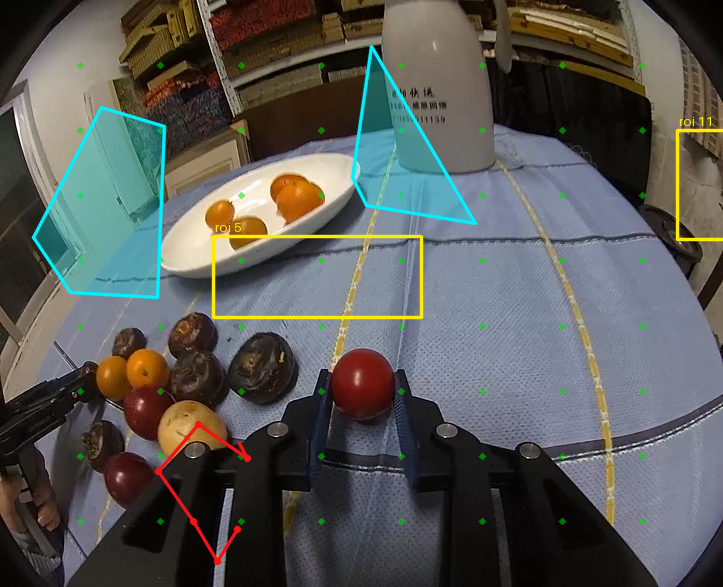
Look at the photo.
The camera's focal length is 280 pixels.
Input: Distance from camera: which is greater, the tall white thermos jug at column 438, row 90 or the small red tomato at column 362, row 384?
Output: the tall white thermos jug
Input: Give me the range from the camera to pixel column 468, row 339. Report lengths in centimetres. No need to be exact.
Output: ~15cm
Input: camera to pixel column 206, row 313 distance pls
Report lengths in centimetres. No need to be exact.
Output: ~21cm
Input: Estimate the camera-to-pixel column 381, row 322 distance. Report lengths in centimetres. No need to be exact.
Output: ~17cm
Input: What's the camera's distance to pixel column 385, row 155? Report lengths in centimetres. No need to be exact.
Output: ~39cm
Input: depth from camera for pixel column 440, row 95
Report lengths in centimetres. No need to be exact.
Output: ~23cm
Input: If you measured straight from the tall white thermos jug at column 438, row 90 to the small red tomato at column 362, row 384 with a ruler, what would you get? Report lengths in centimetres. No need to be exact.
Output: ~31cm
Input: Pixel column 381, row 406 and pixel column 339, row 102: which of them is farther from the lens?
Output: pixel column 339, row 102
